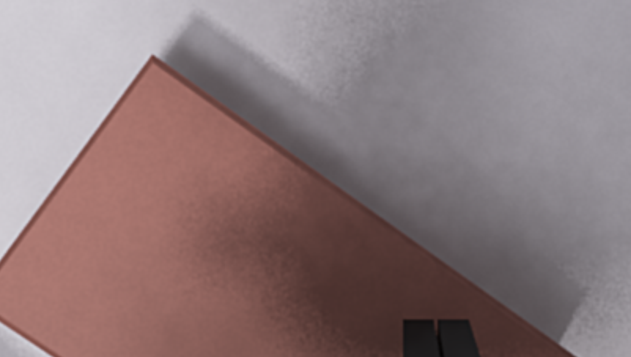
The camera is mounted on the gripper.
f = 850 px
Check whether the distance from the camera to the spot at (594, 140) exceeds 300 millimetres.

No.

Give me the depth of the block at pixel (254, 307). Roughly is fine. Say it as you would aloud.

One hundred forty-seven millimetres.

Answer this for the image: the spot at (583, 181) closer to the camera than the spot at (103, 253)?

No.

